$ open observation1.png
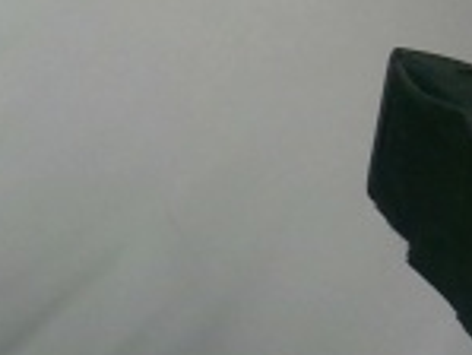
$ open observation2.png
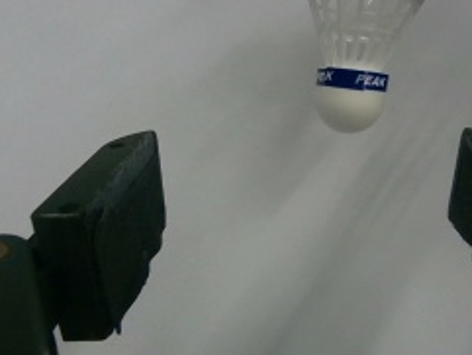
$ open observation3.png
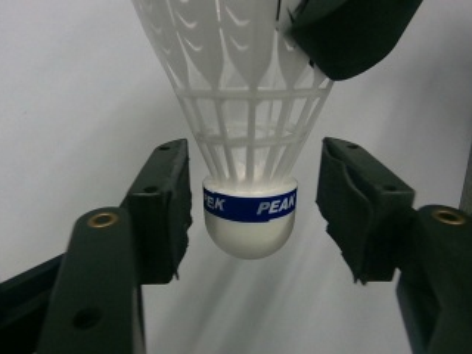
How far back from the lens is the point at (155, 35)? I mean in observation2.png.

25.4 centimeters

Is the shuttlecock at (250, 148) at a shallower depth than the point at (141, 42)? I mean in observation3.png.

yes

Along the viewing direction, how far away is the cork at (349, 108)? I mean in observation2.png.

13.9 centimeters

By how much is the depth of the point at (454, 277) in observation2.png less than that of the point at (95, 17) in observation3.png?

3.1 centimeters

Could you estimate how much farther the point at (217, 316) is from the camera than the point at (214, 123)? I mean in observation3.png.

7.0 centimeters

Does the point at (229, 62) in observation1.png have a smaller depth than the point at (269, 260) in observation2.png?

no

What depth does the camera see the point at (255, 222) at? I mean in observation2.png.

18.9 centimeters

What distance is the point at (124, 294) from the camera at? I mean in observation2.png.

8.3 centimeters

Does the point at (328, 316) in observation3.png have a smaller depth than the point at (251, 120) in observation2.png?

yes

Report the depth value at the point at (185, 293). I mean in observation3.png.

14.1 centimeters

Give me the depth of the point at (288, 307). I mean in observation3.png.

14.6 centimeters

